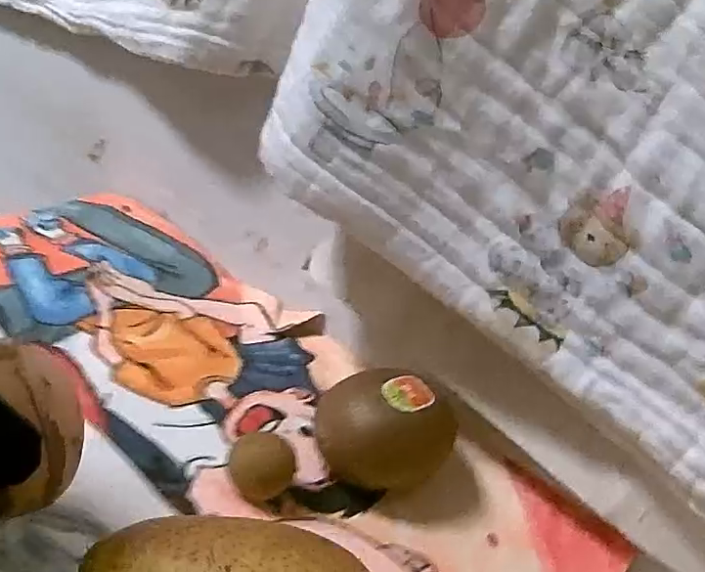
| range to the spot at (273,144) | 11.8in |
| the spot at (12,69) camera depth | 20.2in |
| line length the spot at (219,173) to the spot at (56,110) | 6.4in |
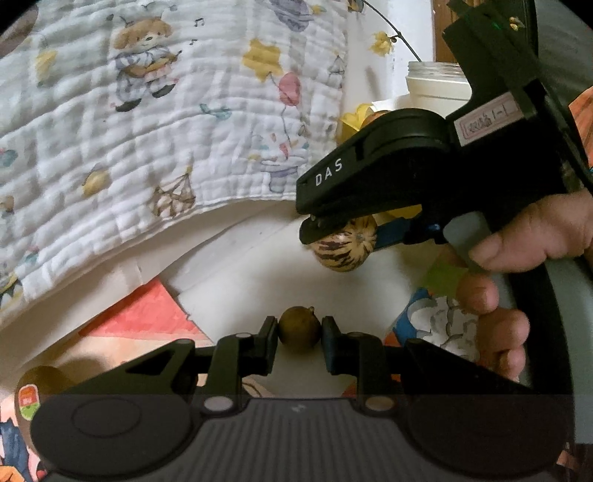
| range to the spot at (314,345) | 6.0in |
| the spot at (293,240) camera depth | 10.0in |
| line length the spot at (102,352) to the spot at (314,345) | 5.9in |
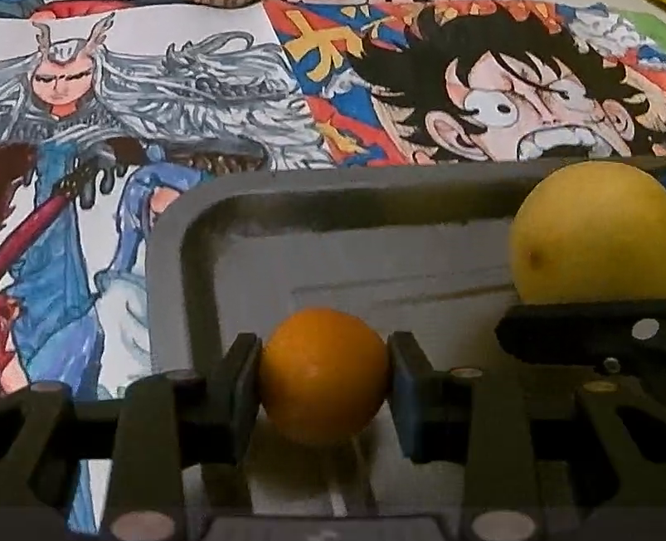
| range to the spot at (226,421) | 4.2in |
| the spot at (45,231) camera depth | 7.7in |
| line length the spot at (45,231) to the spot at (600,237) | 7.0in |
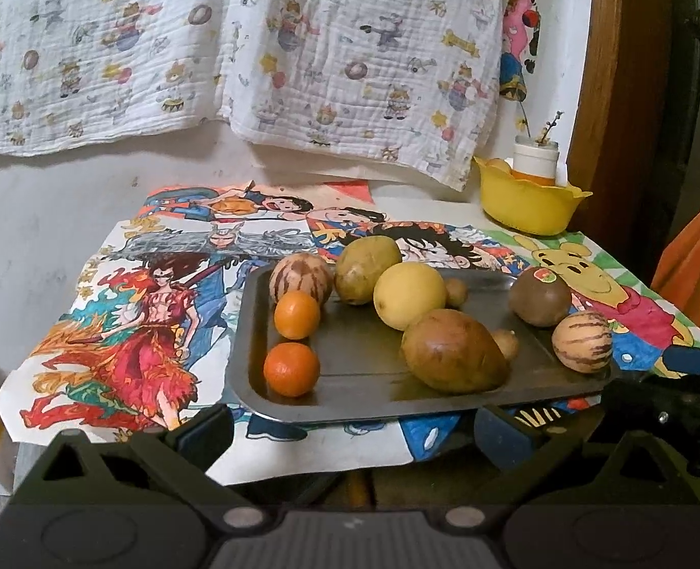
| range to the spot at (406,252) | 17.8in |
| the spot at (365,295) camera depth | 12.4in |
| line length the spot at (357,332) to the spot at (365,295) | 1.4in |
